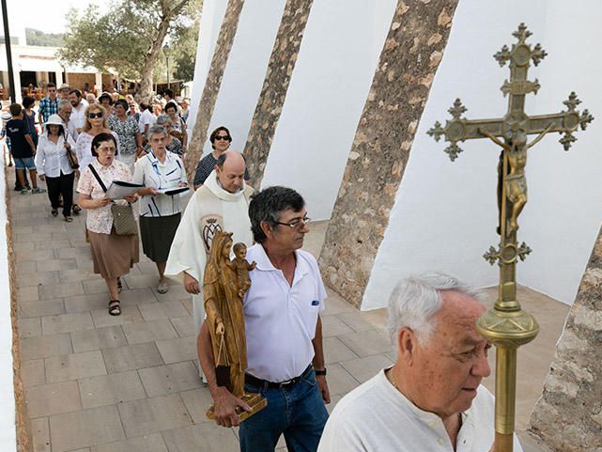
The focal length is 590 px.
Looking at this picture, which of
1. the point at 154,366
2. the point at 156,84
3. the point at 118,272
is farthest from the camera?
the point at 156,84

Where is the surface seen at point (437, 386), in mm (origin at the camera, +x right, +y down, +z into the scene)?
(345, 408, 1483)

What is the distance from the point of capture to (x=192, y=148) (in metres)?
13.5

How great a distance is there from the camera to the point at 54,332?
547cm

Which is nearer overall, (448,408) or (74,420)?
(448,408)

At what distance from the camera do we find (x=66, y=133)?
9.60m

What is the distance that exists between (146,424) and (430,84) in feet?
12.9

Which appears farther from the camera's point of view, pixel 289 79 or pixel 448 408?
pixel 289 79

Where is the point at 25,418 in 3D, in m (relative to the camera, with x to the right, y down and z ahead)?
(-1.88, 1.31, 3.92)

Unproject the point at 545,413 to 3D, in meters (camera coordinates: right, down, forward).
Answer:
(1.60, 1.23, 3.83)

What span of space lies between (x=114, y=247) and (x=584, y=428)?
4.45 metres

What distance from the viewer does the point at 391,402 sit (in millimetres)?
1530

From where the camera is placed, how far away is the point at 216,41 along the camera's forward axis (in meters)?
13.6

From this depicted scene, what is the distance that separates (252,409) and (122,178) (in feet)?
12.9

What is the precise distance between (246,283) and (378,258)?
3.50m

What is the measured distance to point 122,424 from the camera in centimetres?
404

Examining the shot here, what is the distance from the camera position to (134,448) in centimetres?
377

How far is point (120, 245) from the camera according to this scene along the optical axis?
5.97 m

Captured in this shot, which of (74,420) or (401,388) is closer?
(401,388)

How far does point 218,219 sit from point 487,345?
2728mm

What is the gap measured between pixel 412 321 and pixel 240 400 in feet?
4.28

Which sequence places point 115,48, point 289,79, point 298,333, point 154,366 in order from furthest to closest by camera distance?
point 115,48, point 289,79, point 154,366, point 298,333

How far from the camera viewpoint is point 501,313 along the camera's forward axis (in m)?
1.17
